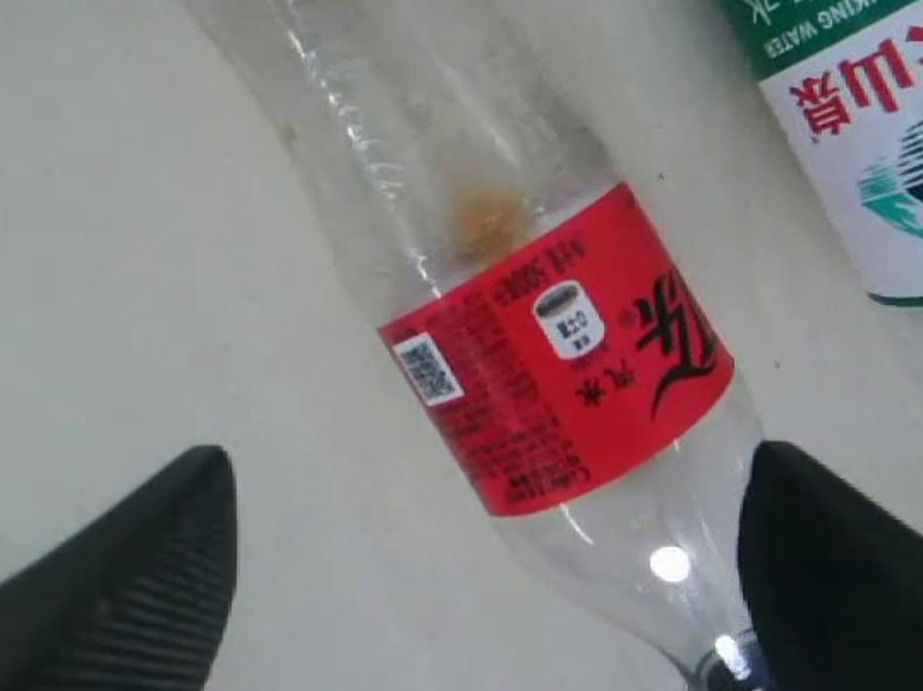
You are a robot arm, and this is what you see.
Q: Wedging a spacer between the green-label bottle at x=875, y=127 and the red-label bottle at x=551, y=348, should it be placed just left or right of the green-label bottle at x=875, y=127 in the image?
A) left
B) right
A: A)
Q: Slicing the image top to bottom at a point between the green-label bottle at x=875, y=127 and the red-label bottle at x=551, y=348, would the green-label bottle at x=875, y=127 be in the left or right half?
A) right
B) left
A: A)
